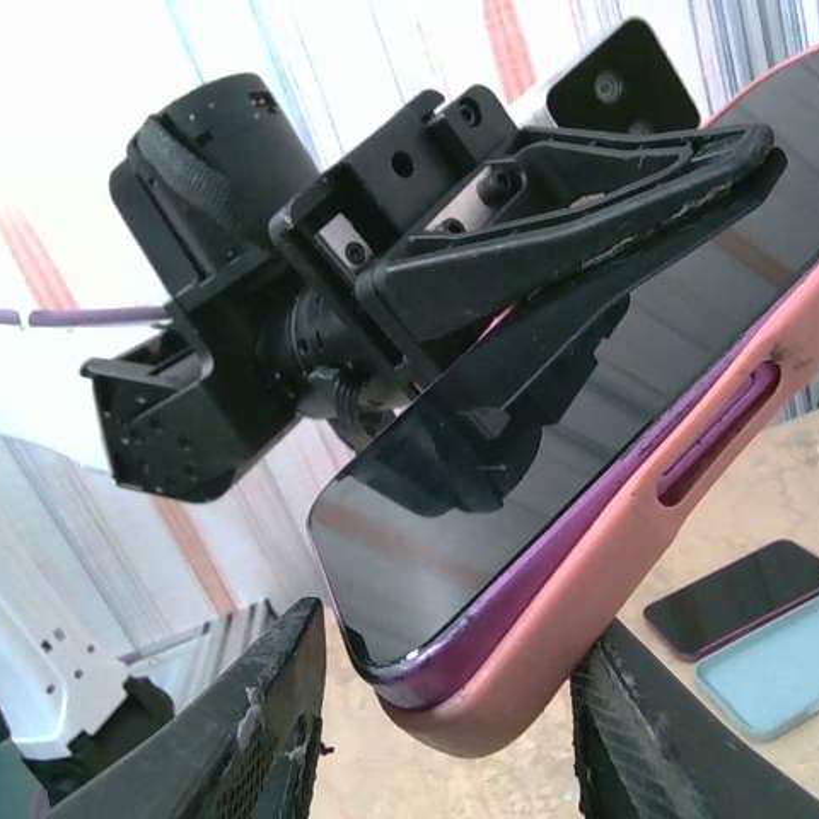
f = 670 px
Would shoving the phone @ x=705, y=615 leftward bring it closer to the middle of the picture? yes
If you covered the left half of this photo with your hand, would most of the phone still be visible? yes
